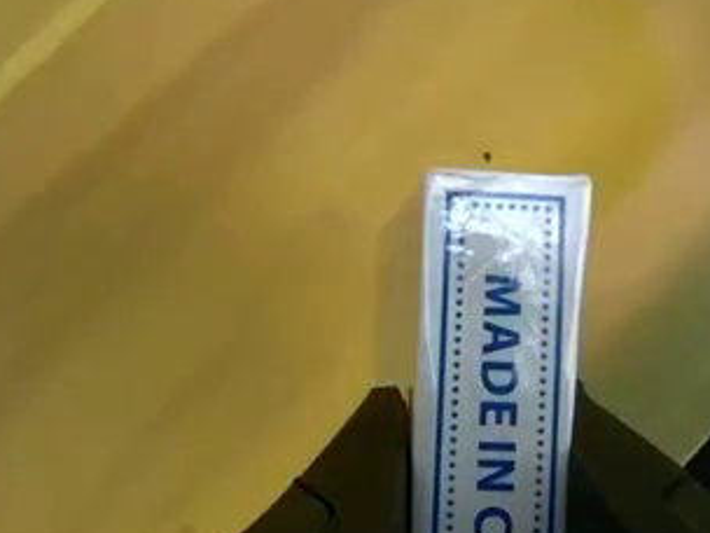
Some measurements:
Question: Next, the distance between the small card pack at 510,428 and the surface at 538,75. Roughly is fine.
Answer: ~14 cm

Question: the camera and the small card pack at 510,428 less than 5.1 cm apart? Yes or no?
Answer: No

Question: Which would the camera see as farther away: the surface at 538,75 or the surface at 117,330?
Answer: The surface at 538,75

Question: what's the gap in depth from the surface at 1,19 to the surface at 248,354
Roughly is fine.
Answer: ~6 cm

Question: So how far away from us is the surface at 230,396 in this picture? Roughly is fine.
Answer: ~19 cm

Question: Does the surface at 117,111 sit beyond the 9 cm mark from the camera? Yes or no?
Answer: Yes

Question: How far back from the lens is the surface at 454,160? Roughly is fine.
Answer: ~19 cm

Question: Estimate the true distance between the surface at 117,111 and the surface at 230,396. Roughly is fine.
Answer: ~8 cm

